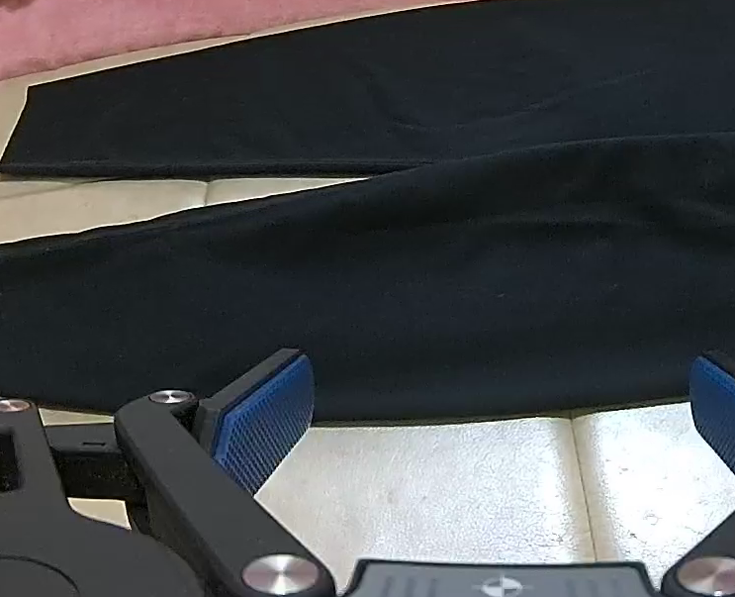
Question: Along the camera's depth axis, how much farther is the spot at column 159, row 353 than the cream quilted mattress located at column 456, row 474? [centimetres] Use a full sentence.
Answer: In this image, the spot at column 159, row 353 is behind the cream quilted mattress located at column 456, row 474 by roughly 6.4 cm.

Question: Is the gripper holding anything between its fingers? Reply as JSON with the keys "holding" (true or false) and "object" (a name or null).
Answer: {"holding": false, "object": null}

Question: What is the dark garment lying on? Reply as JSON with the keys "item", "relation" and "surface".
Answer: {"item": "dark garment", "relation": "on", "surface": "cream padded surface with seams"}

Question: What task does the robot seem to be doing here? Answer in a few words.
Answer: Handling or folding clothing

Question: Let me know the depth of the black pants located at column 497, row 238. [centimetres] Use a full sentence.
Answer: The estimated depth of the black pants located at column 497, row 238 from the camera is 37.5 cm.

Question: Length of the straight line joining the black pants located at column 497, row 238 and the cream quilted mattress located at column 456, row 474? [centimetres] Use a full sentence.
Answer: The black pants located at column 497, row 238 and the cream quilted mattress located at column 456, row 474 are 12.8 cm apart.

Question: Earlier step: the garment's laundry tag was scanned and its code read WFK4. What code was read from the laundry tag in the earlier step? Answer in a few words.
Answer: WFK4

